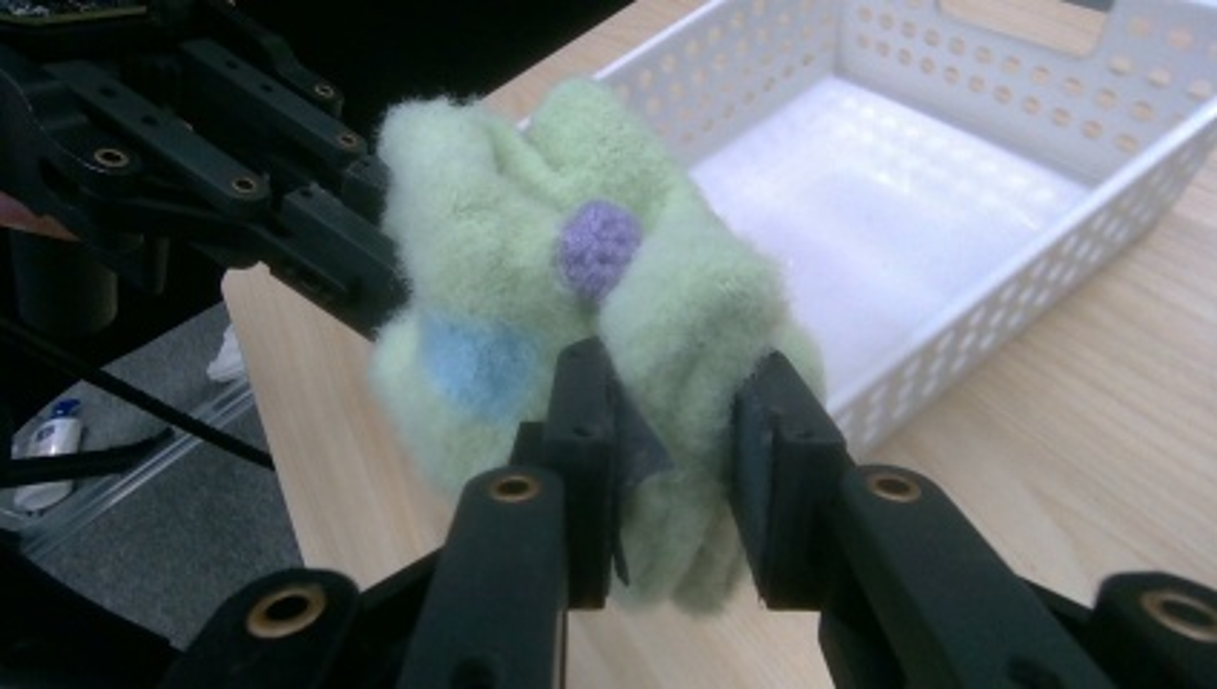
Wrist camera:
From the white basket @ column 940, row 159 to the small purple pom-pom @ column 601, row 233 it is 12 in.
